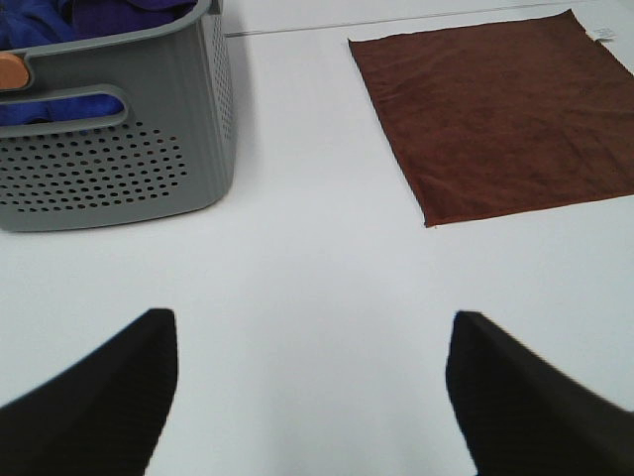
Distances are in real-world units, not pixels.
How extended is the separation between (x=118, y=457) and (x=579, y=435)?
7.5 cm

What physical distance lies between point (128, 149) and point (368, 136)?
0.26 m

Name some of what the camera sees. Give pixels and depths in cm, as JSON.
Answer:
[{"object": "purple cloth", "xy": [130, 15], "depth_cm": 50.6}]

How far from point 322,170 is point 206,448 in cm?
28.4

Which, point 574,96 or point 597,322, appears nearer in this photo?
point 597,322

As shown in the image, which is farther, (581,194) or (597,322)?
(581,194)

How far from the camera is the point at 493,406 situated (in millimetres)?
97

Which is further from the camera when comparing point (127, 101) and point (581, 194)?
point (581, 194)

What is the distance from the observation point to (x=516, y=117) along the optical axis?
0.56 metres

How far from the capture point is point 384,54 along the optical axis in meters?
0.65

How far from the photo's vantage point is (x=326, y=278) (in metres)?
0.42

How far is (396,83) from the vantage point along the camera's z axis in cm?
60.8

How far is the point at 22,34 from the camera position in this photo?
0.48 metres

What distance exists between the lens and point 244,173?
0.51 meters

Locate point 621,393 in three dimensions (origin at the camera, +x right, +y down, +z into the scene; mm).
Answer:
(223, 128, 358)

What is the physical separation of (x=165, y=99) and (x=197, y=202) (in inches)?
4.80

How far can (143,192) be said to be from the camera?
43.4 centimetres

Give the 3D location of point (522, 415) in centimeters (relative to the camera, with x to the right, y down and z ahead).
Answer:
(3.6, 3.4, 8.6)
